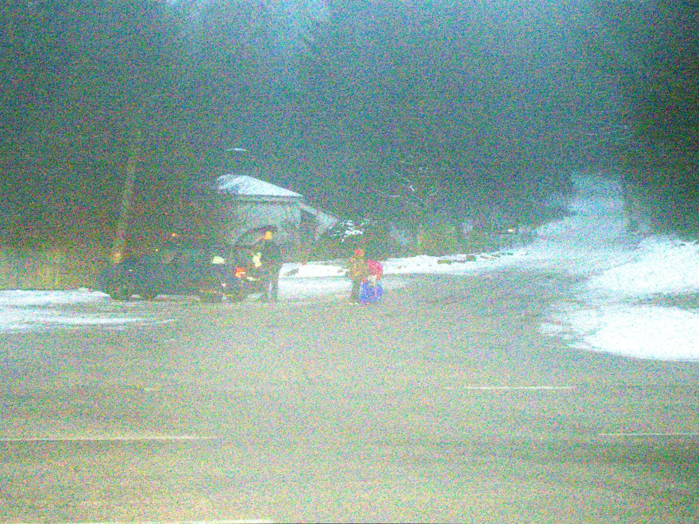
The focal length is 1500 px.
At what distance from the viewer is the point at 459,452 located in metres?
10.6

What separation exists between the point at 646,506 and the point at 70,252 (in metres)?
37.8

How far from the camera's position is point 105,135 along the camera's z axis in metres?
36.0

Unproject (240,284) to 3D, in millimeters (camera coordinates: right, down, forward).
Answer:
(-2668, 535, 36563)

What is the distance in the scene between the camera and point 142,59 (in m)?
36.8

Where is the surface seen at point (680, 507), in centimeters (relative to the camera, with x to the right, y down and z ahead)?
(189, 140, 858)

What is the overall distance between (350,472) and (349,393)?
195 inches

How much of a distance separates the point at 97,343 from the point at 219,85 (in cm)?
2072

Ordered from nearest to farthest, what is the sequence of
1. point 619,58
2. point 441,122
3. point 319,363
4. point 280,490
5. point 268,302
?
point 280,490, point 319,363, point 268,302, point 619,58, point 441,122

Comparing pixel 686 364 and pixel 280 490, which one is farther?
pixel 686 364

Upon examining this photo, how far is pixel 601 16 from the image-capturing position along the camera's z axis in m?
38.5

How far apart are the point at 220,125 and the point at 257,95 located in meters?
1.42

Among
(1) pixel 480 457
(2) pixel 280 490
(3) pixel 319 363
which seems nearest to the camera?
(2) pixel 280 490

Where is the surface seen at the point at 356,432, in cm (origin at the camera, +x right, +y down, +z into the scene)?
(5, 129, 1140)

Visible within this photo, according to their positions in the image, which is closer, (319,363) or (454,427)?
(454,427)

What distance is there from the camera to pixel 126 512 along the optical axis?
833cm

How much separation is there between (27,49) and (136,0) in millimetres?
3466

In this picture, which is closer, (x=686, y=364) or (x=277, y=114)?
(x=686, y=364)

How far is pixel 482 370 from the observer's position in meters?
18.0

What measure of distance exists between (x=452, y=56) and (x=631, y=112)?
24005 millimetres

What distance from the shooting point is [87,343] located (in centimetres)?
2150

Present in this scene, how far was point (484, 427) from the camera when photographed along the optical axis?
468 inches

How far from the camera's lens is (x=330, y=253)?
6197cm
